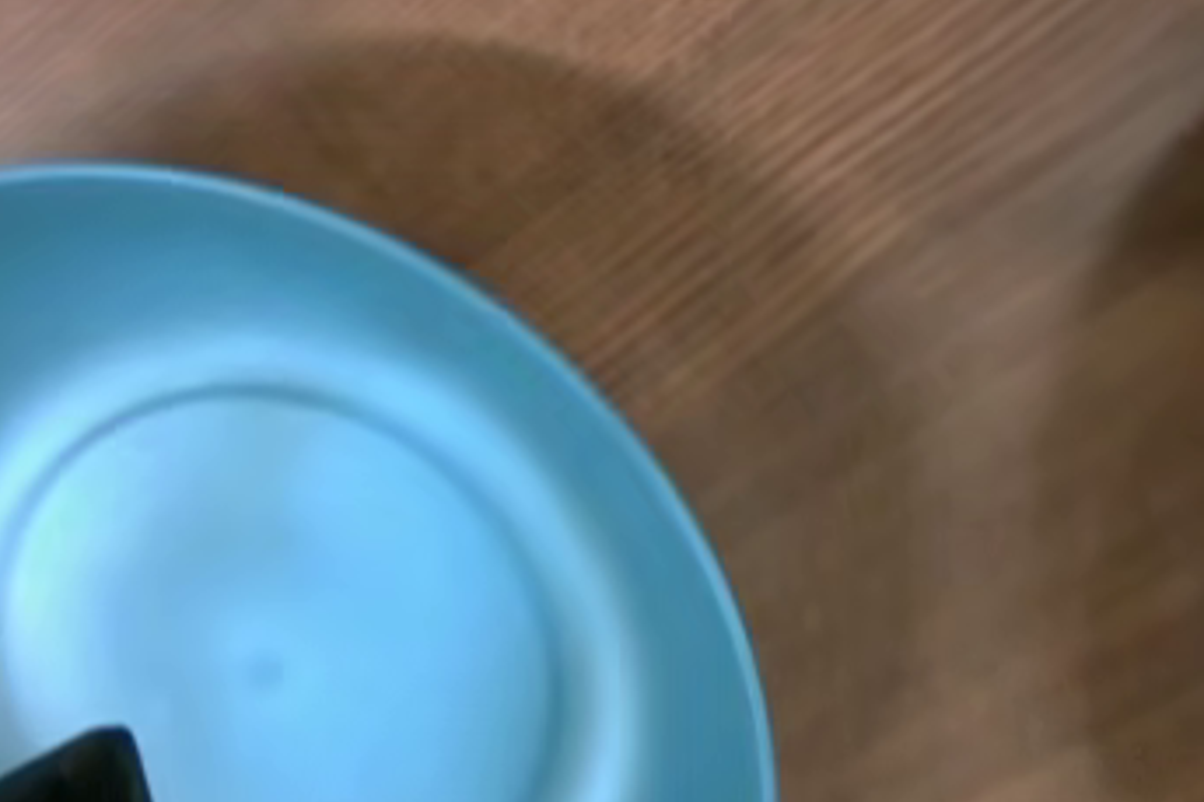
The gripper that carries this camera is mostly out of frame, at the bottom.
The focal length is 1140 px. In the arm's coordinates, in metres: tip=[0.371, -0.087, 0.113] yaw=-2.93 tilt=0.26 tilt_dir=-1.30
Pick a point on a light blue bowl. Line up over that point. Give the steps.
Light blue bowl: pixel (96, 450)
Spot straight below the gripper: (736, 443)
Offset right in the image ≈ -0.126 m
Offset up in the image ≈ -0.002 m
Image right, in the arm's axes = (cos(yaw), sin(yaw)) = (cos(-2.93), sin(-2.93)) = (-0.978, -0.210)
Image up, in the arm's axes = (-sin(yaw), cos(yaw)) = (0.210, -0.978)
Move = offset right * image right + offset up * image up = -0.126 * (-0.978, -0.210) + (-0.002) * (0.210, -0.978) = (0.123, 0.028) m
Target = tip + move = (0.371, -0.087) + (0.123, 0.028) = (0.494, -0.059) m
Length of the move = sqrt(0.123^2 + 0.028^2) = 0.126 m
Lined up before moving (within 0.02 m)? 0.126 >= 0.02, so no
